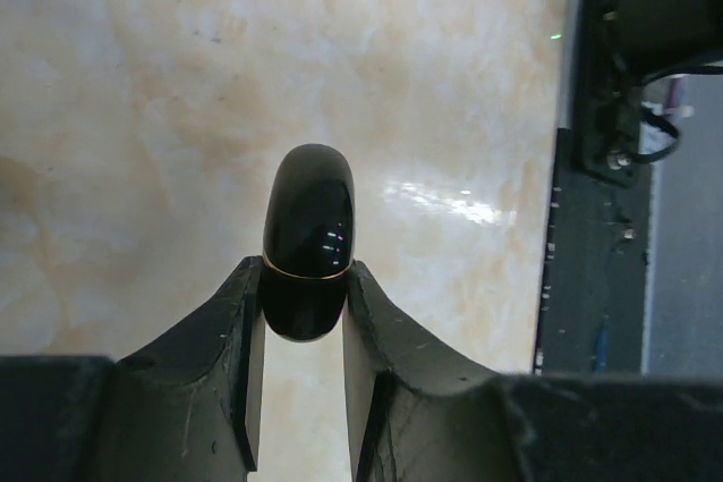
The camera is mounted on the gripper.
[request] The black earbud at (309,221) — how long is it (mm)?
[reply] 52 mm
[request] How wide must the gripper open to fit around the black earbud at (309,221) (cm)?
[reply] 2.1 cm
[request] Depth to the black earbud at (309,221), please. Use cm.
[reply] 11.6 cm
